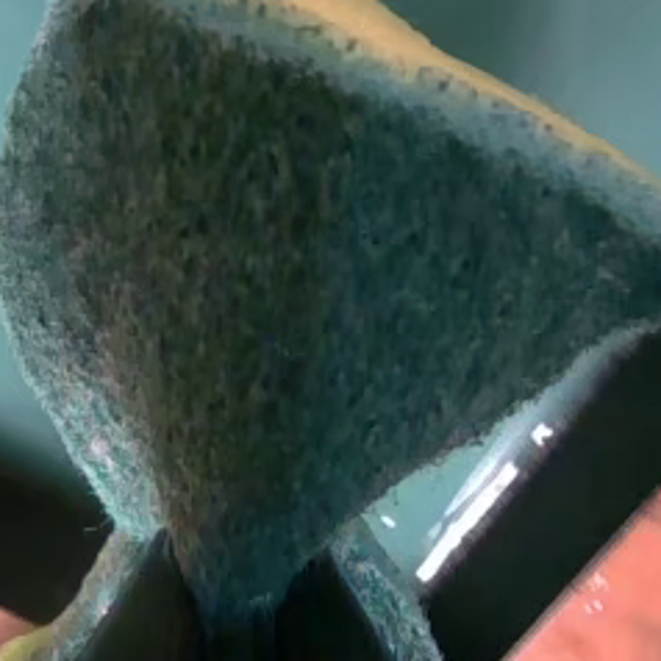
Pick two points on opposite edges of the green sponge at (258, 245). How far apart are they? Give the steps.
Physical span ≈ 5.2 cm
Opposite edges: (40, 42), (467, 439)
Span in the image = √((467 - 40)² + (439 - 42)²) = 583 px
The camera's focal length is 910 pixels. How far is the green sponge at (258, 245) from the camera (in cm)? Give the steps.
Distance from the camera = focal length · physical span / span in the image = 910 · 5.2 / 583 = 8.1 cm
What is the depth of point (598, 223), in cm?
7.6
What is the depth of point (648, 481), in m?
0.178
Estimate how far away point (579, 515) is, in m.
0.194
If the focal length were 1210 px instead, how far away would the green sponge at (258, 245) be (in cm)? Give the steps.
Distance from the camera = focal length · physical span / span in the image = 1210 · 5.2 / 583 = 10.8 cm
